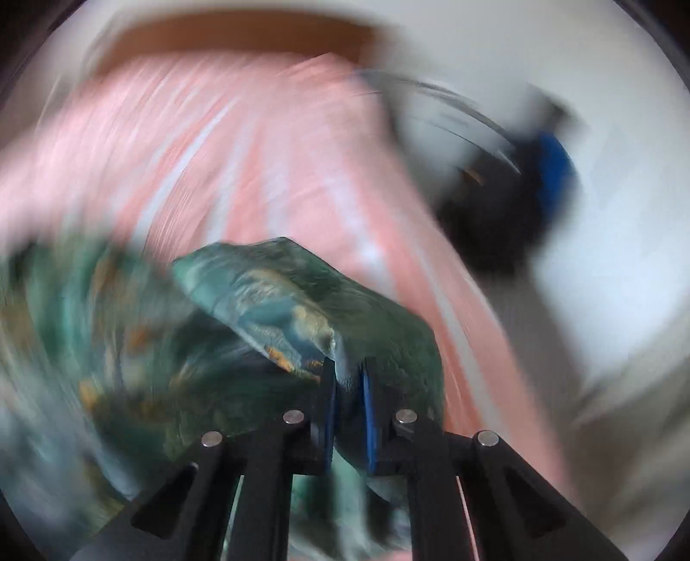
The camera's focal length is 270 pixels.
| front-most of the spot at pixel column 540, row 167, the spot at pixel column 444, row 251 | the spot at pixel column 444, row 251 |
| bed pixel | column 258, row 151 |
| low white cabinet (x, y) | not found |
